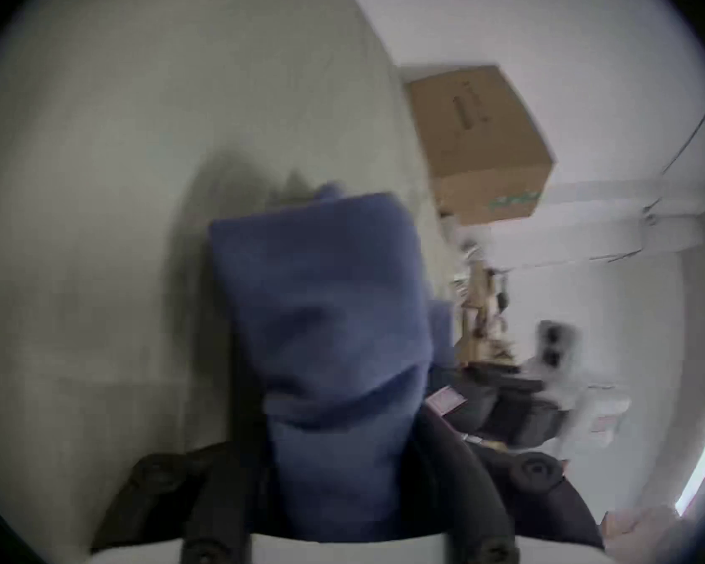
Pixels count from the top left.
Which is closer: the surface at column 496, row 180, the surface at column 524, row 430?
surface at column 524, row 430

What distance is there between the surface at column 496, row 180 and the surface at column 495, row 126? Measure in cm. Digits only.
22.1

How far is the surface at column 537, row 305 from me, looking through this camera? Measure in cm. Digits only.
258.9

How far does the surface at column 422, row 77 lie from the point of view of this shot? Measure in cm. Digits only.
82.7

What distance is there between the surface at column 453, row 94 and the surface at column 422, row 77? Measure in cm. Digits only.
20.6

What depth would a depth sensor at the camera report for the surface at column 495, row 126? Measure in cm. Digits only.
67.1

